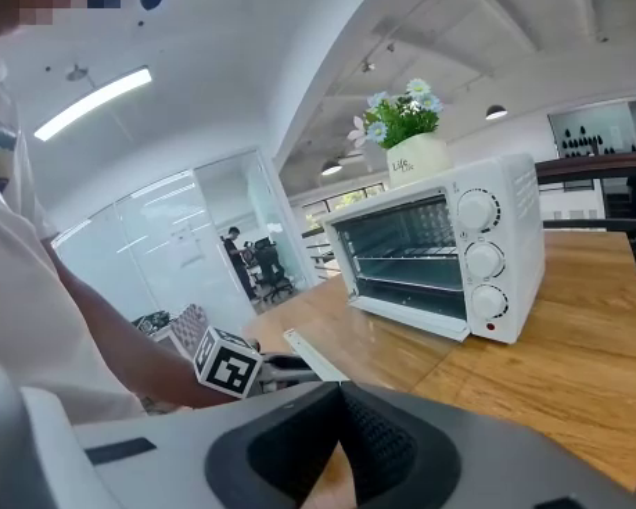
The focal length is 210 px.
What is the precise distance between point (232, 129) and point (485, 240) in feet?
11.12

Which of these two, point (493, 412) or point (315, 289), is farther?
point (315, 289)

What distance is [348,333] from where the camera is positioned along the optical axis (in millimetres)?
504

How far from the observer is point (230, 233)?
3469 mm

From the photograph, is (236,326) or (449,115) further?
(449,115)

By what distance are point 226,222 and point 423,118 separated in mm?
3692

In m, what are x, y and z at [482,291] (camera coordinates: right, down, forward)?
(0.228, 0.047, 0.235)

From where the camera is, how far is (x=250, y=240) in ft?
12.16

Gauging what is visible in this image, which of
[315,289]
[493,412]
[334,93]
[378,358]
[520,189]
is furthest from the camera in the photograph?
[334,93]

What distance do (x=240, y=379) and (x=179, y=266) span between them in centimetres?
290.1

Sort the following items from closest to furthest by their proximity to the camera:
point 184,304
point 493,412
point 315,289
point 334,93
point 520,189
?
point 493,412 → point 520,189 → point 315,289 → point 184,304 → point 334,93

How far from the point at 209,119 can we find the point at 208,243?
1.71 metres

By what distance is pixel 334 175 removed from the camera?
5039 mm

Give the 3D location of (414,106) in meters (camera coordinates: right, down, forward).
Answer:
(0.165, -0.275, 0.320)

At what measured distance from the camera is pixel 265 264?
3915mm

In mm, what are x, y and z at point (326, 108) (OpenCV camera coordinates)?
(89, -2678, 3526)

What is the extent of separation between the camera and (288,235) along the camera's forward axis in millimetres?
3035

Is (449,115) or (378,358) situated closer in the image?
(378,358)

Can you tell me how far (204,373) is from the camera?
0.23 metres

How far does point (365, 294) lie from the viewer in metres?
0.55

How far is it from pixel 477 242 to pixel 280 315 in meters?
0.75

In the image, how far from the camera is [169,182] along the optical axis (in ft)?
8.26

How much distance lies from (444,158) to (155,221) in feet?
10.39
